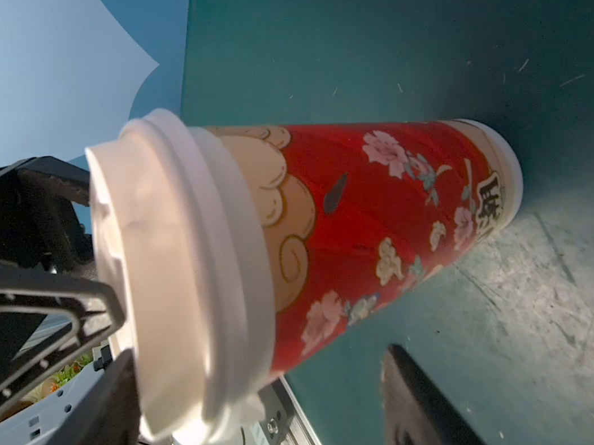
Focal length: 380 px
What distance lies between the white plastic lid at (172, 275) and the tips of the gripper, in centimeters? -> About 3.6 cm
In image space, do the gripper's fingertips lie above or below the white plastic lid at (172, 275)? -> Below
